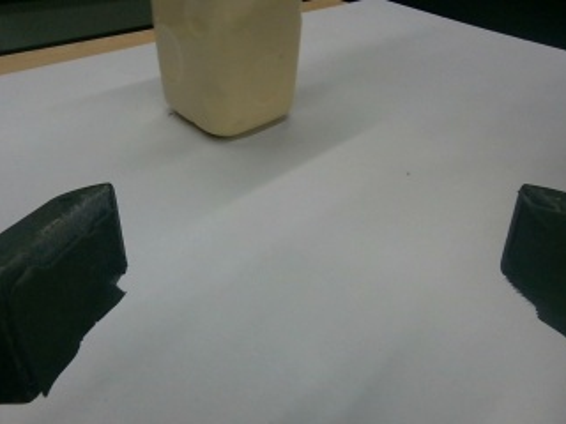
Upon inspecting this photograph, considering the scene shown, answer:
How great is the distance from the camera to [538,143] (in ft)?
1.055

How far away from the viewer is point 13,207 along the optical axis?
213mm

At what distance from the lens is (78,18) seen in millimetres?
1476

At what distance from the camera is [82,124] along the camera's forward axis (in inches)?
11.19

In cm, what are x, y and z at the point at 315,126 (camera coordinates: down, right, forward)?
(-6.9, 2.6, 31.0)

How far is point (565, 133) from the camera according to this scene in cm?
33.9

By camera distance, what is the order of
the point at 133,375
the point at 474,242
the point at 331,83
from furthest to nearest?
the point at 331,83
the point at 474,242
the point at 133,375

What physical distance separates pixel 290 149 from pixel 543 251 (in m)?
0.222

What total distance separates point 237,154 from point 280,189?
0.155 ft

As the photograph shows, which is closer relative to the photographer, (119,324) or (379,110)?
(119,324)

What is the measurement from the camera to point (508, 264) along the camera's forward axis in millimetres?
79

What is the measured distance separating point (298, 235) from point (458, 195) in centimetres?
12.1

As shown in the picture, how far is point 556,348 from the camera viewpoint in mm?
175

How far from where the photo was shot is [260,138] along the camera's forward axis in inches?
11.38

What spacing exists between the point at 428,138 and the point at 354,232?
0.138m

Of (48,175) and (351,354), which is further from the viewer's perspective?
(48,175)

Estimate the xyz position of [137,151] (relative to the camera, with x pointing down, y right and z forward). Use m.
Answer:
(-0.042, -0.100, 0.264)
